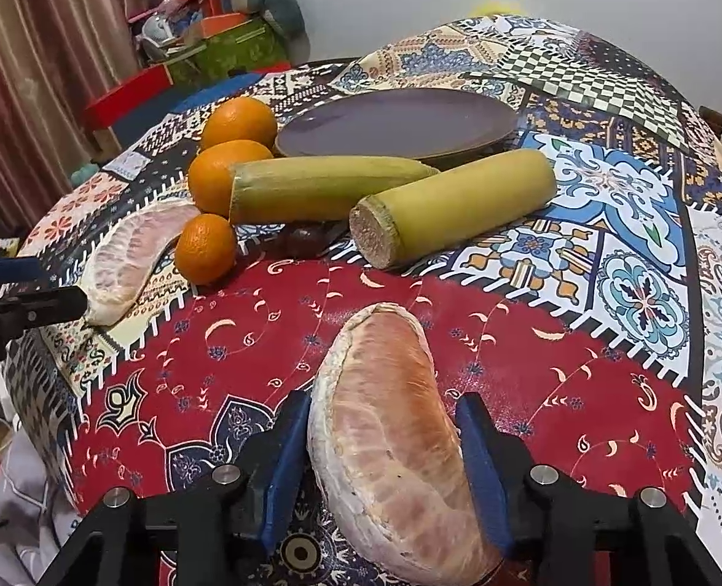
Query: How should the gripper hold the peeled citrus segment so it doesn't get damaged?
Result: Gently, without squeezing out the juice
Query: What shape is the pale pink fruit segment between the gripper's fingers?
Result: A plump crescent
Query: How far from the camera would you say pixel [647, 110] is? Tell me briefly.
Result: I'd say 12.6 inches.
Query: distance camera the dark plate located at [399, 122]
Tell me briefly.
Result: About 12.4 inches.
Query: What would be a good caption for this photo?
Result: Robot gripper reaching for fruit on a patterned tablecloth
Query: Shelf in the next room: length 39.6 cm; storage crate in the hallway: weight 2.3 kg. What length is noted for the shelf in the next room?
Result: The shelf in the next room is noted as 39.6 cm long.
